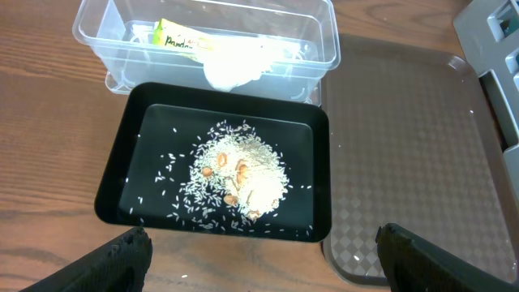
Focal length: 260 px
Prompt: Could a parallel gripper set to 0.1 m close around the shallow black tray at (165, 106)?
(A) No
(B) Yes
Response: A

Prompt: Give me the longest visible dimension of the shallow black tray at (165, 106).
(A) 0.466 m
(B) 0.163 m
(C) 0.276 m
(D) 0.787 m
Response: C

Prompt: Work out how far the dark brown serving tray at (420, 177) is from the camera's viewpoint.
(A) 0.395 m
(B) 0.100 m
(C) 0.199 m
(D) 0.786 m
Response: A

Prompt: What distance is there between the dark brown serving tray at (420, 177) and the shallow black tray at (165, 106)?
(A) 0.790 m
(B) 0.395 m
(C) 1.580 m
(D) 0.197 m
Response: B

